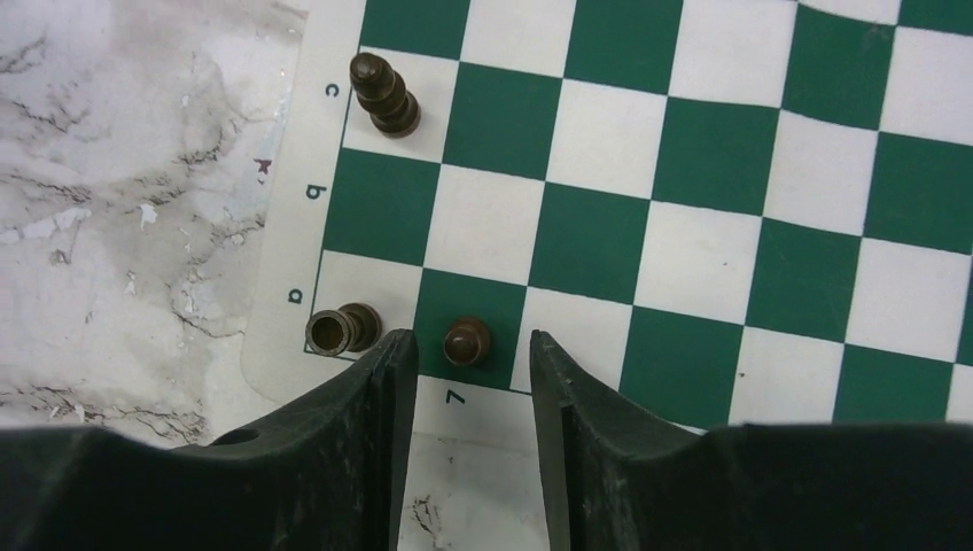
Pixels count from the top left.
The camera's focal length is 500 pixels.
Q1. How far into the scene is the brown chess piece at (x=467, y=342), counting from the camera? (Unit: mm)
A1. 150

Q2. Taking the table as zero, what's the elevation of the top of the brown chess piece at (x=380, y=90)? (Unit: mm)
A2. 41

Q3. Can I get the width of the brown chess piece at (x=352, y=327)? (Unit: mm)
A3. 13

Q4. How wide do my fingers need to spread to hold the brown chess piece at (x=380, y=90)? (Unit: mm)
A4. 15

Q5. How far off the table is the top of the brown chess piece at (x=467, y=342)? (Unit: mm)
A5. 26

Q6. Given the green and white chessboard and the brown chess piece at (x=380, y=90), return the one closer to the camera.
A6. brown chess piece

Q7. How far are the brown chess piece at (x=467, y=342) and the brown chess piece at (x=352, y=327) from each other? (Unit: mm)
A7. 35

